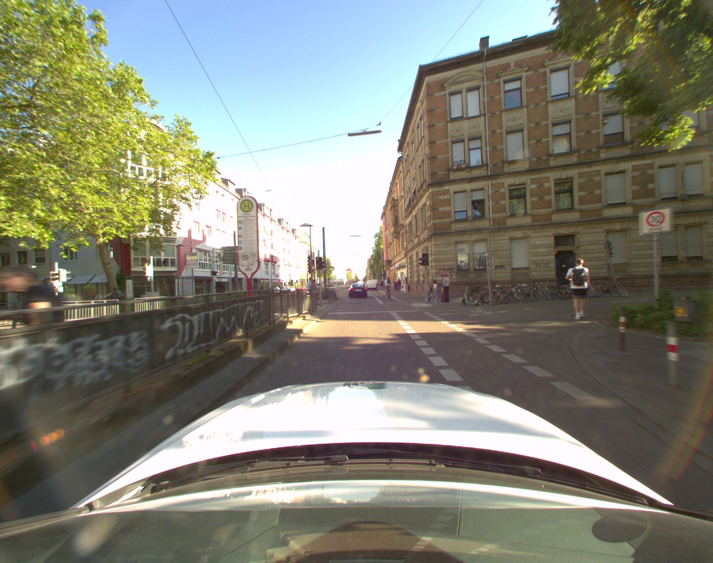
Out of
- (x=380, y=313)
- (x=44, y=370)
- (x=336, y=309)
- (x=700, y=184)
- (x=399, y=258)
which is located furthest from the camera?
(x=399, y=258)

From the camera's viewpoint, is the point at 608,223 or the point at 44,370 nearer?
the point at 44,370

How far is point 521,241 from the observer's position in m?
18.5

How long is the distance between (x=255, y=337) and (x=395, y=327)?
4.15 metres

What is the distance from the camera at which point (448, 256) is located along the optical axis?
64.3 feet

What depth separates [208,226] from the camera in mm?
34148

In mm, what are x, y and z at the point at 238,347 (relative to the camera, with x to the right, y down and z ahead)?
(-2256, 1221, 4904)

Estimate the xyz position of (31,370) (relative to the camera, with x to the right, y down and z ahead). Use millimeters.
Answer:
(-2461, 666, 1992)

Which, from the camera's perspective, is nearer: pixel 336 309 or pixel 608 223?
pixel 336 309

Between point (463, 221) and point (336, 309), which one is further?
point (463, 221)

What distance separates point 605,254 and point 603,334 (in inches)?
578

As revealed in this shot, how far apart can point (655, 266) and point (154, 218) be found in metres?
35.3

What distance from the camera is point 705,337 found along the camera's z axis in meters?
5.42

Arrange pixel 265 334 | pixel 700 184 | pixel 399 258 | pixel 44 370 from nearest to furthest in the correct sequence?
pixel 44 370 → pixel 265 334 → pixel 700 184 → pixel 399 258

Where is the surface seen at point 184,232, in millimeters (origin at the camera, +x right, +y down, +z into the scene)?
(-19448, -5144, 29336)

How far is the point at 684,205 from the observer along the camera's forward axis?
15.8 meters

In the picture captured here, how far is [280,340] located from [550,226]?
19080mm

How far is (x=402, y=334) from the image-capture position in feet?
23.7

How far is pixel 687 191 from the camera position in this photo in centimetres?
1595

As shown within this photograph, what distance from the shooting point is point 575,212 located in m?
17.3

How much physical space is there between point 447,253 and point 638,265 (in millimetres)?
11285

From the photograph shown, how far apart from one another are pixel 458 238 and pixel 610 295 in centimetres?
900

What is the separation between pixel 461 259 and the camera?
20.0 m
